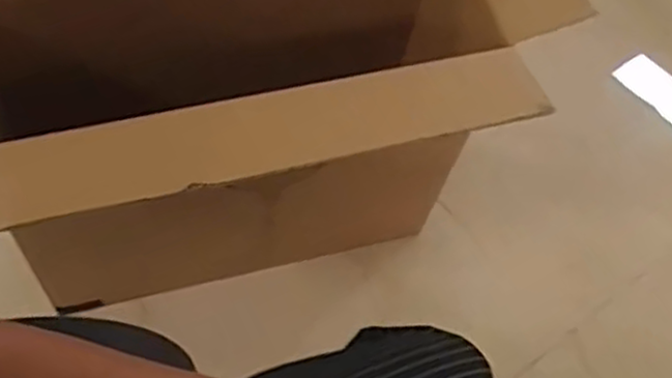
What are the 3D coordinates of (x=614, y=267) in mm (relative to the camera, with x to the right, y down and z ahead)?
(466, 130, 1328)

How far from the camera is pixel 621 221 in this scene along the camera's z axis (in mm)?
1348

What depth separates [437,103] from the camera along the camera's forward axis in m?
0.794

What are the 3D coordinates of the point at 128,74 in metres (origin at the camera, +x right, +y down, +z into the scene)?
(-0.314, -0.174, 1.112)

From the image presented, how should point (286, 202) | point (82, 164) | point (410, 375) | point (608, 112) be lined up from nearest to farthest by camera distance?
point (410, 375) → point (82, 164) → point (286, 202) → point (608, 112)

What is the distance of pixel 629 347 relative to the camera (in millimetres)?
1286

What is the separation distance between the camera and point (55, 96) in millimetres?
1098

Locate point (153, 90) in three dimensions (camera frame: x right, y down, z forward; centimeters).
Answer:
(-28.6, -15.4, 115.4)

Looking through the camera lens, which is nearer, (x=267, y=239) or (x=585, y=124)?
(x=267, y=239)

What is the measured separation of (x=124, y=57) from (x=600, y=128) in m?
0.859

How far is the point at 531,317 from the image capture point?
4.366 ft

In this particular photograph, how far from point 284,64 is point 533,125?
45.4 centimetres

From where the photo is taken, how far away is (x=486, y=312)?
1.333 meters

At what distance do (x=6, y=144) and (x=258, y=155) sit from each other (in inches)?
10.01

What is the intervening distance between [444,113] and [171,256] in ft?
1.653

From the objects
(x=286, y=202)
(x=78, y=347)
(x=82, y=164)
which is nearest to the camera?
(x=78, y=347)

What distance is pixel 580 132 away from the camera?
4.502 feet

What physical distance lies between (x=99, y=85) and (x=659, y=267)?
0.970 m

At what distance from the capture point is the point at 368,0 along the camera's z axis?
1059 mm

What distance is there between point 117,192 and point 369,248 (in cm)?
65.1

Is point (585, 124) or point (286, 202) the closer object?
point (286, 202)

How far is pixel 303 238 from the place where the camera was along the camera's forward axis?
118.9 centimetres

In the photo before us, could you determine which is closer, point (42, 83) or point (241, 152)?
point (241, 152)
